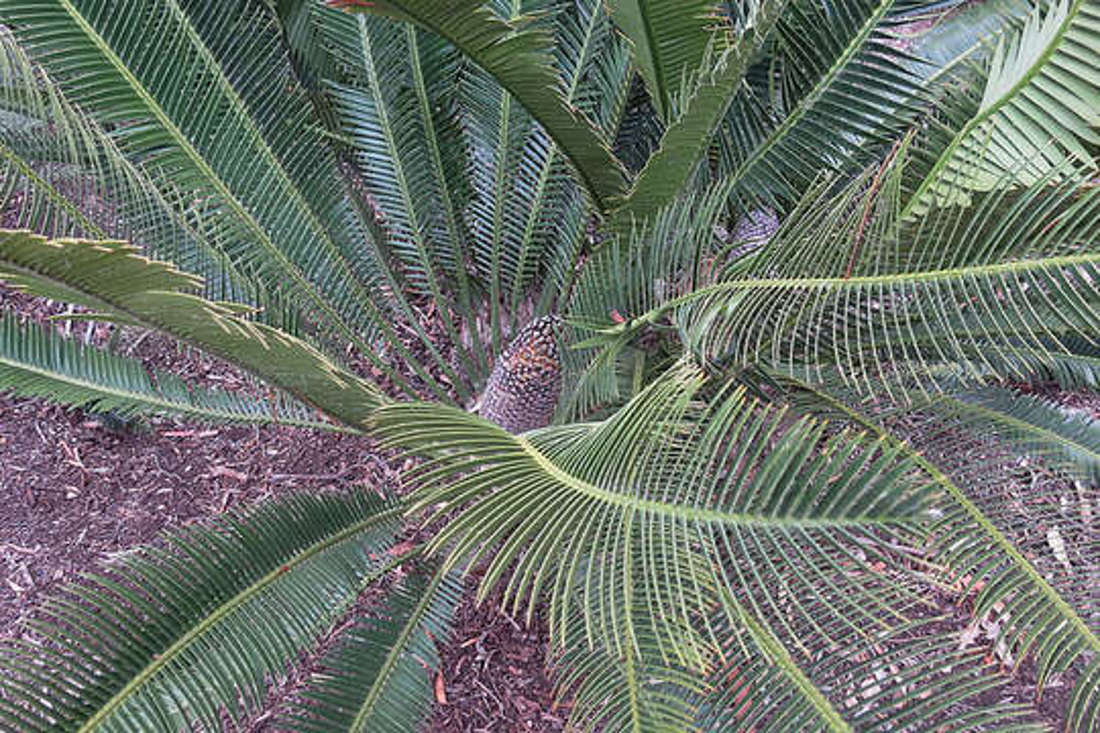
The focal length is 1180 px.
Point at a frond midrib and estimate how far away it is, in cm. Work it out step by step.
Pixel: (691, 514)
Endpoints: (524, 453), (895, 522)
Size in pixels = √((895 - 524)² + (522 - 453)²) = 377 px
Physical size ≈ 46.0 cm
Depth = focal length · physical size / size in pixels = 1180 · 46.0 / 377 = 144.0 cm
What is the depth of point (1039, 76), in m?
1.598
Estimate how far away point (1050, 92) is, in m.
1.576
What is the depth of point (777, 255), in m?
1.678
